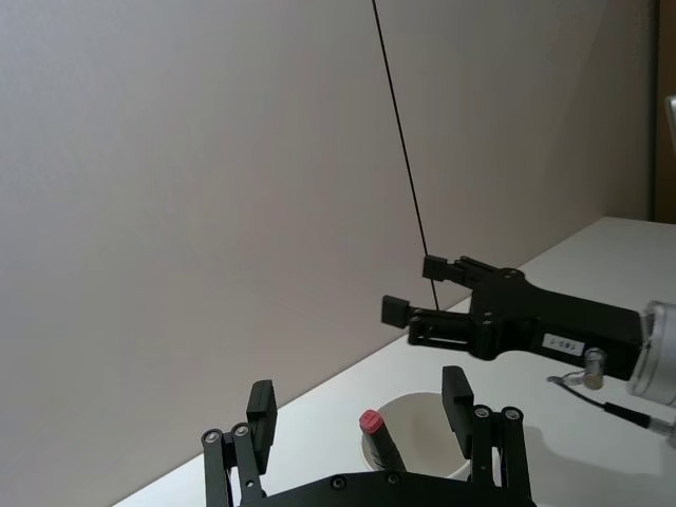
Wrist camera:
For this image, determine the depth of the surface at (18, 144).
About 34.6 centimeters.
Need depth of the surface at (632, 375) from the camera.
About 22.1 centimeters.
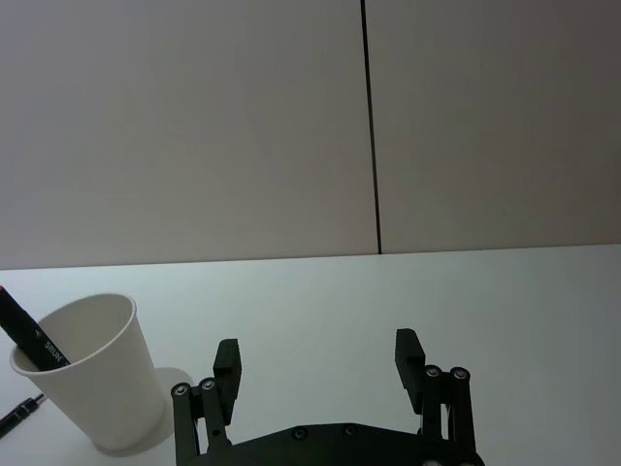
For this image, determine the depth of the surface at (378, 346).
About 40.2 centimeters.
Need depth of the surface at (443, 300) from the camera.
About 44.3 centimeters.
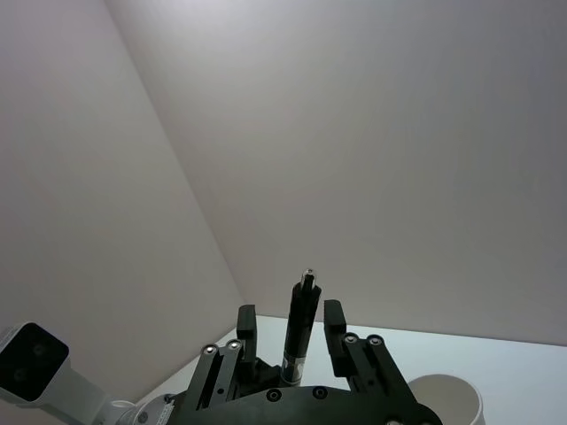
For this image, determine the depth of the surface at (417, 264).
About 59.3 centimeters.
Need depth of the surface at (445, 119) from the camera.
About 46.7 centimeters.
